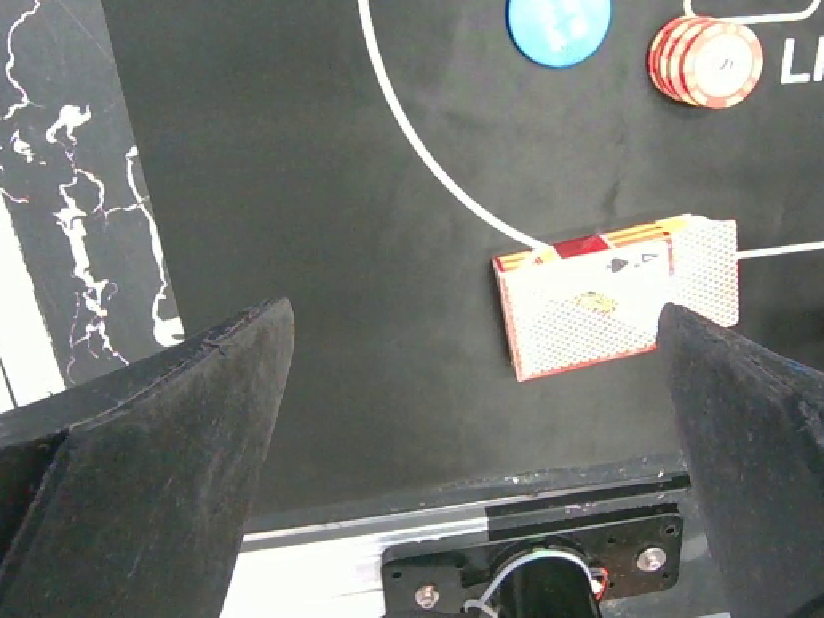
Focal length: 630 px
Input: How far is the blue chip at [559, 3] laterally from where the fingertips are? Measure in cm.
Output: 3.7 cm right
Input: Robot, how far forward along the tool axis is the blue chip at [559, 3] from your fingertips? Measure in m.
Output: 0.185 m
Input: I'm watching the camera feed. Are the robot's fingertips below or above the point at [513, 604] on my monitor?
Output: above
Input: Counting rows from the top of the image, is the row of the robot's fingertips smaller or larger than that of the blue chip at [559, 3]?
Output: larger
